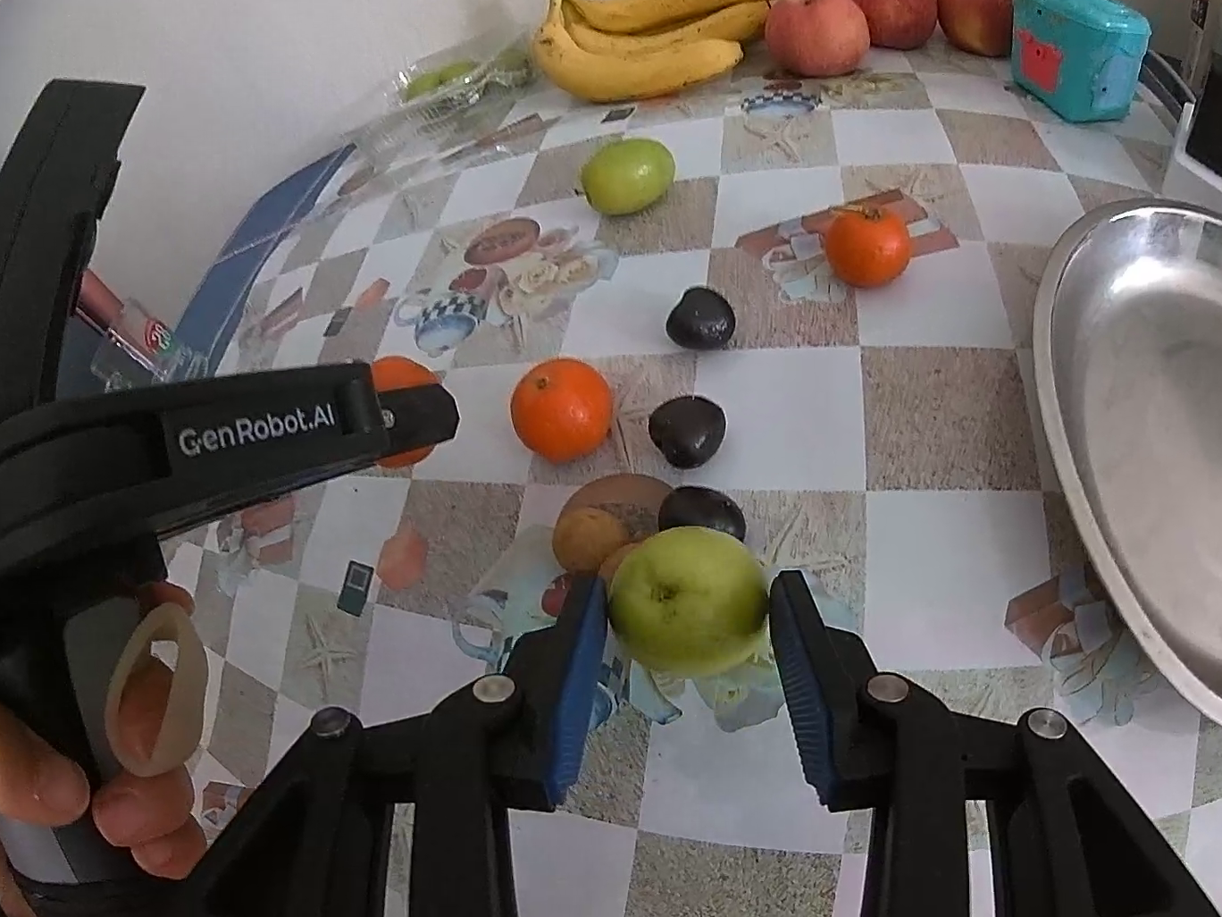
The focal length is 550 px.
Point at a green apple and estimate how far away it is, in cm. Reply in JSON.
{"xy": [687, 595], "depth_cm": 10.8}
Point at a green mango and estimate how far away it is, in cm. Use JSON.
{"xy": [632, 172], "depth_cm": 25.4}
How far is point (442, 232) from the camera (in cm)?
32.7
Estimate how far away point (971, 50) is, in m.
0.294
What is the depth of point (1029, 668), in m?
0.140
